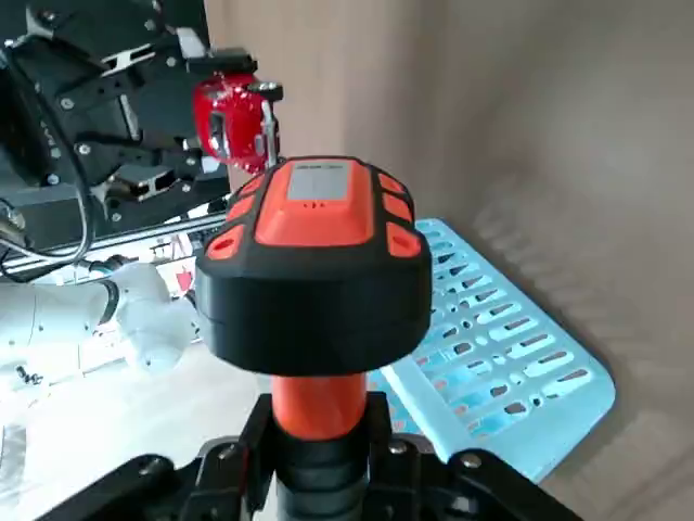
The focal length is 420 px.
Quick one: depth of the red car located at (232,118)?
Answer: 28.8 cm
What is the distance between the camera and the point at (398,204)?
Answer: 14.2 cm
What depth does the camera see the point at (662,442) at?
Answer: 31.3 cm
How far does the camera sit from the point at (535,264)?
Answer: 37.6 cm
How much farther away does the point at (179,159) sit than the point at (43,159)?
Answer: 5.3 cm
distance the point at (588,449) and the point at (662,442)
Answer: 7.6 cm
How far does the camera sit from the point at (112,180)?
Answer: 33.0 cm
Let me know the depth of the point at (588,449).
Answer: 37.8 cm
